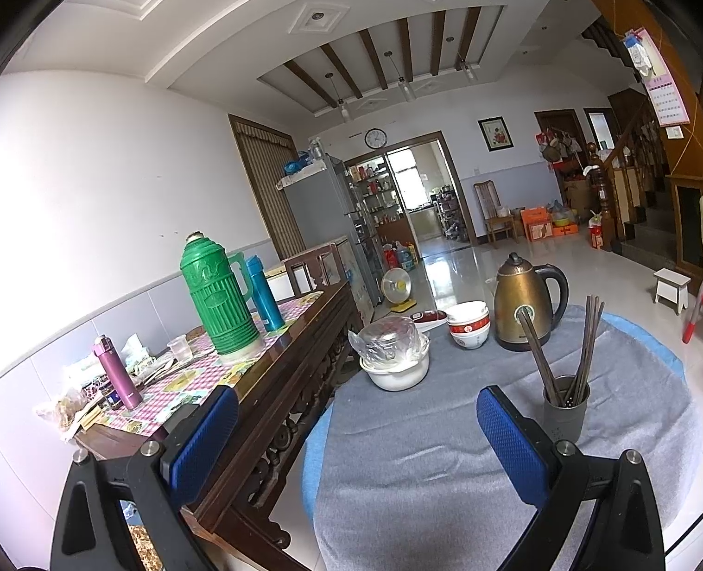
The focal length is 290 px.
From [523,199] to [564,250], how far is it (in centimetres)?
165.6

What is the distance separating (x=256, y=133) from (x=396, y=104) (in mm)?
2567

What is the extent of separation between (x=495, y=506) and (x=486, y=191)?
15.551 feet

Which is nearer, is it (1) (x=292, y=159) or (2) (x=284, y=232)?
(2) (x=284, y=232)

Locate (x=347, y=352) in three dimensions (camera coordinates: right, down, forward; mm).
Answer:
(-15, 237, 997)

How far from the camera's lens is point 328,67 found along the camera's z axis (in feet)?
8.297

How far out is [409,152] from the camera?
453.5cm

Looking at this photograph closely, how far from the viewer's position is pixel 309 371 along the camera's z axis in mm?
721

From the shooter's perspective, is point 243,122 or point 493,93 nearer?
point 243,122

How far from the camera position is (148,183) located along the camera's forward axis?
1399mm

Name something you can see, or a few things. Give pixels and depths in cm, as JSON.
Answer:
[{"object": "plastic-covered white bowl", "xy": [395, 359], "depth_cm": 63.6}, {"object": "dark wooden sideboard", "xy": [282, 382], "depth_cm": 60.4}, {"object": "blue flask", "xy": [263, 293], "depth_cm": 81.3}, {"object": "holder", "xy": [565, 417], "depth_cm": 29.8}, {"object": "purple bottle", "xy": [117, 373], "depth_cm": 55.7}, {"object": "green thermos", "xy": [217, 298], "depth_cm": 63.0}]

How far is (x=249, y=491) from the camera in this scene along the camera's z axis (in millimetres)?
391

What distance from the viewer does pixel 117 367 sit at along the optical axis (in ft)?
1.836

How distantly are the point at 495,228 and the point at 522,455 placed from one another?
15.768 feet

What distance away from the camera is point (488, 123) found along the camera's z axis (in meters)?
3.841

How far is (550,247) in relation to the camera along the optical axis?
3.049m

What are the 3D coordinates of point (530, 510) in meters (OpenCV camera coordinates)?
(0.255, 0.312, 0.243)

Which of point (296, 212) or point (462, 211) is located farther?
point (462, 211)
